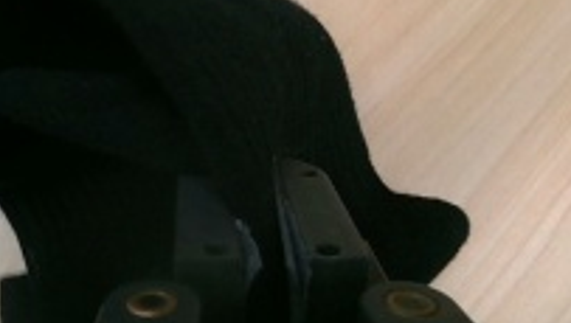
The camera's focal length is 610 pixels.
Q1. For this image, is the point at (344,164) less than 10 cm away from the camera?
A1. no

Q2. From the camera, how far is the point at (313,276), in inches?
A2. That's 3.1 in.

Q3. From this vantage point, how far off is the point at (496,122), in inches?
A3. Estimated at 7.8 in.

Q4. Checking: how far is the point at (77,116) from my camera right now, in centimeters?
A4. About 14.0 cm.

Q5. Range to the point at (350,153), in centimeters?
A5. Somewhere near 17.8 cm.

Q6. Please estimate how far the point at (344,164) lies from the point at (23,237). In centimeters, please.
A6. Straight line: 9.1 cm.

